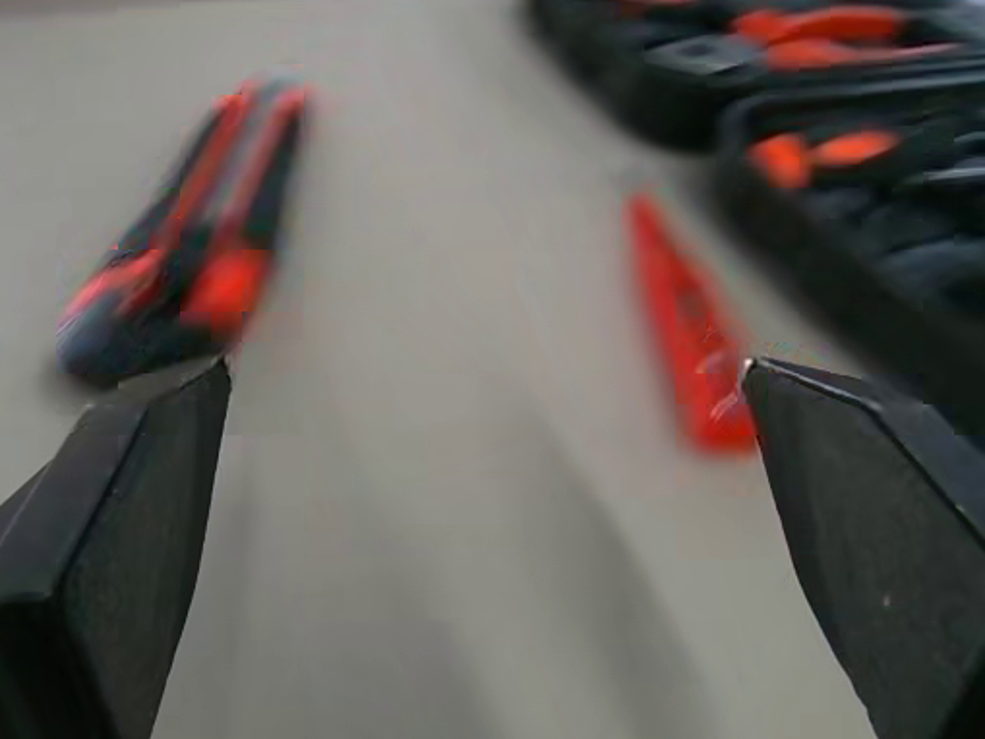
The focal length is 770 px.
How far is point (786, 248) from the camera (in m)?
0.20
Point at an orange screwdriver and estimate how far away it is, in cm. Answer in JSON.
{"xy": [684, 325], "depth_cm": 18.0}
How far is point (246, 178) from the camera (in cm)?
20.6
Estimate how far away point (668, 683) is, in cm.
12.3
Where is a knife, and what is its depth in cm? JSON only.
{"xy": [186, 235], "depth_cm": 18.5}
